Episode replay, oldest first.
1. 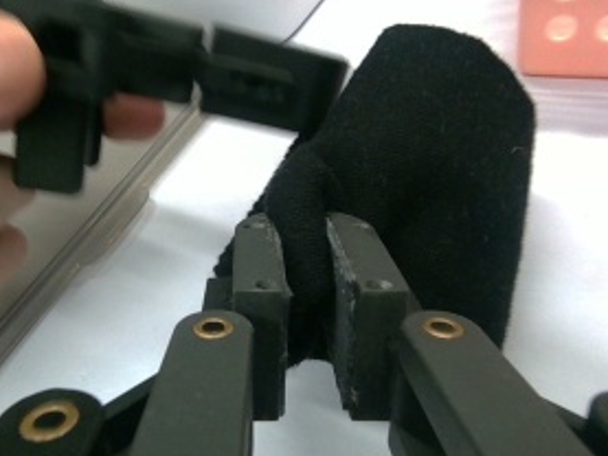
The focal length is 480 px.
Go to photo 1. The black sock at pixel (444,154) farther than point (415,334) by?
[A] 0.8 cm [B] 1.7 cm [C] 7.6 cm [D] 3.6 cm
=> D
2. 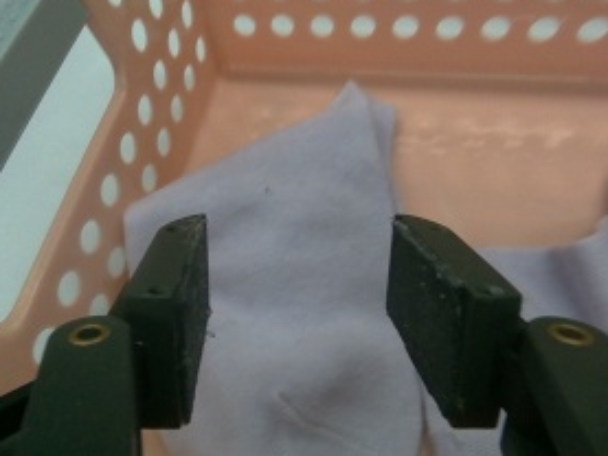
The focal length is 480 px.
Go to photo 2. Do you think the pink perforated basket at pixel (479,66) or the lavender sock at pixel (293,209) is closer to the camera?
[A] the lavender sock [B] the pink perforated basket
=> A
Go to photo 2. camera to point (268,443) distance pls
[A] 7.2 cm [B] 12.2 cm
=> B
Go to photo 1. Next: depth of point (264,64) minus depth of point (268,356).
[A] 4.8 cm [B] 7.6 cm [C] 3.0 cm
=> A
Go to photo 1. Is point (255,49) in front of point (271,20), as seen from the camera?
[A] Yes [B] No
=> A
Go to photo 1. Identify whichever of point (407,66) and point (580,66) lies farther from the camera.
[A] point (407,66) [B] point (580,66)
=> B
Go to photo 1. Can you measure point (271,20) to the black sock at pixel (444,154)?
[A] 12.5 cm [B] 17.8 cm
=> B
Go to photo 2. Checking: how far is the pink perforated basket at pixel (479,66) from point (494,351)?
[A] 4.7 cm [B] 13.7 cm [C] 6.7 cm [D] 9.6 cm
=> B
